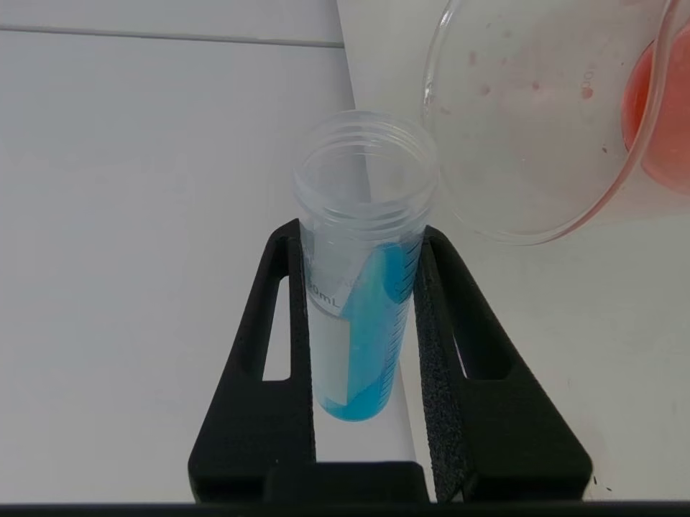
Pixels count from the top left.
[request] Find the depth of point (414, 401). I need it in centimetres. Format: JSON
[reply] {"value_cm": 40.2}
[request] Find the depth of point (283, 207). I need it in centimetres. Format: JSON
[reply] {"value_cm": 39.1}
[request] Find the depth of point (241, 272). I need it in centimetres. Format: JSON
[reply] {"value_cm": 36.7}
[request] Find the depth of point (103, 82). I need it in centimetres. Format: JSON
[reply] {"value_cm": 34.4}
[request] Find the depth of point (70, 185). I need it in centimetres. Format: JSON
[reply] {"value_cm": 32.6}
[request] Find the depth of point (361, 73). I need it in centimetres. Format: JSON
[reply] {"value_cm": 41.6}
